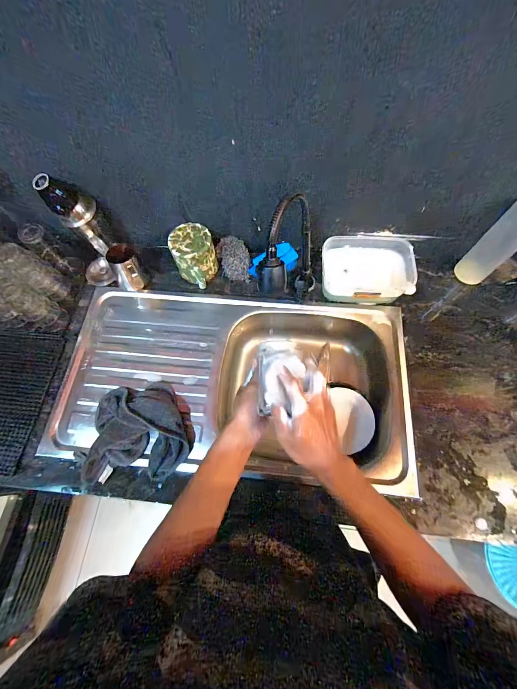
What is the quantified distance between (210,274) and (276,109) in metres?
0.36

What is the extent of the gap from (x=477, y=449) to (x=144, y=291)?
81.4cm

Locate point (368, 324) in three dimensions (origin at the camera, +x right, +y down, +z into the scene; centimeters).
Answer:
(25.8, -4.8, 66.9)

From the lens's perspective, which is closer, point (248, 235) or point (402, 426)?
point (402, 426)

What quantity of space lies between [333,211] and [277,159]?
165mm

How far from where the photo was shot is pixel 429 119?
1.708 feet

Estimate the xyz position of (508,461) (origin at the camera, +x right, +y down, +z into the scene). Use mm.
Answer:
(483, 224, 556)

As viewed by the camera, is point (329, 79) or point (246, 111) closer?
point (329, 79)

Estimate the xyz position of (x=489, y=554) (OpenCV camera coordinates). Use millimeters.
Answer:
(815, 738, 1019)

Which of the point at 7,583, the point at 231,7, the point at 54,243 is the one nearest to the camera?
the point at 231,7

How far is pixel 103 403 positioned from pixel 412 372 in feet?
2.19

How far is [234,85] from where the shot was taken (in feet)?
1.82

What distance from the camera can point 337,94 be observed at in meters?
0.53

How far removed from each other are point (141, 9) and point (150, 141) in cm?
19.0

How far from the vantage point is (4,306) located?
0.61m

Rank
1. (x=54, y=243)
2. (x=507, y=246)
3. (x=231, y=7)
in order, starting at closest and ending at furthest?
(x=231, y=7) < (x=507, y=246) < (x=54, y=243)

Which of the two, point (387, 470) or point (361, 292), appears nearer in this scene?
point (387, 470)

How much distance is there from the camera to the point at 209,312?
72.0cm

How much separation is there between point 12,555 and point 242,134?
1506mm

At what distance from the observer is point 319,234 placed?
26.88 inches

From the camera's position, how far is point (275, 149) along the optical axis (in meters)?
0.60

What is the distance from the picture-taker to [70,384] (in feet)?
2.07

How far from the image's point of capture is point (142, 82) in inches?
21.69
